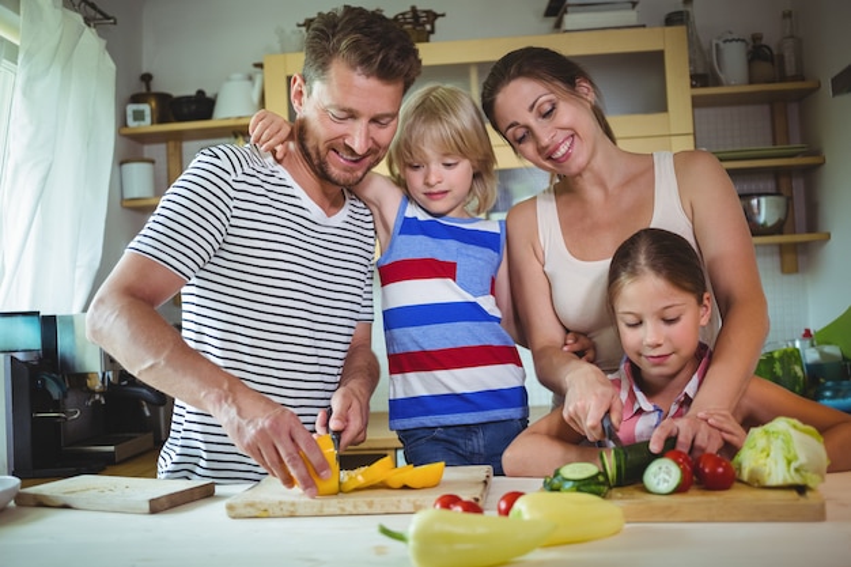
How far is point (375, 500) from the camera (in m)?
1.18
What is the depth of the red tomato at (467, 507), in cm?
100.3
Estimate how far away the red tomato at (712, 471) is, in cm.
112.6
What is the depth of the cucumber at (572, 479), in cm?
111.6
